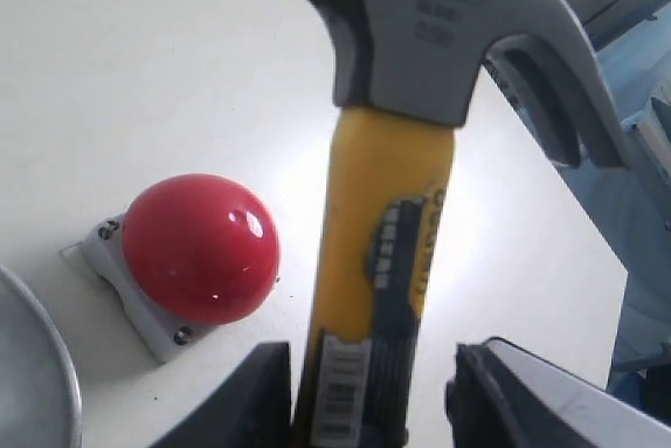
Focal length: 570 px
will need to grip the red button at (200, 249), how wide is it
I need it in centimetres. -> roughly 9.4 centimetres
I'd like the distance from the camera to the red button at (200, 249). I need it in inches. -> roughly 11.5 inches
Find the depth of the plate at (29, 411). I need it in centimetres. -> roughly 25.7 centimetres
